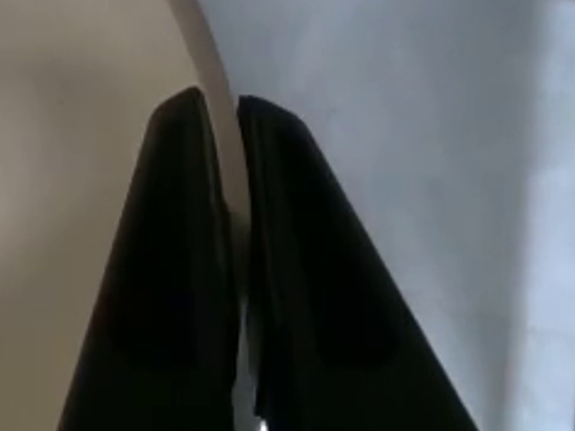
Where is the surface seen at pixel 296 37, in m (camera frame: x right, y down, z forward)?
(0.006, -0.142, 0.641)

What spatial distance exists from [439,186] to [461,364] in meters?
0.15

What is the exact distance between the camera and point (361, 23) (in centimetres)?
64.5

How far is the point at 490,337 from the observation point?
0.70 meters

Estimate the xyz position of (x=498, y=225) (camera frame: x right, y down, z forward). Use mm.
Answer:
(168, 6, 687)

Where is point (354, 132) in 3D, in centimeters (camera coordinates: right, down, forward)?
(5.2, -6.7, 66.1)

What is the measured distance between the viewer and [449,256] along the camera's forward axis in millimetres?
689

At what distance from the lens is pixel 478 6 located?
2.141ft

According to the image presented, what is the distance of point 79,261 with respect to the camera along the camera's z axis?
165 millimetres

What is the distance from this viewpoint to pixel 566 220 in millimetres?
692

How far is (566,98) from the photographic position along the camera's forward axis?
67.2 centimetres

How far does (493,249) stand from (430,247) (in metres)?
0.05

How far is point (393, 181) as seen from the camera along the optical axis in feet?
2.20

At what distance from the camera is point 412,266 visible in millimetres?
687

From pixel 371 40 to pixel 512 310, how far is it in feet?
0.82
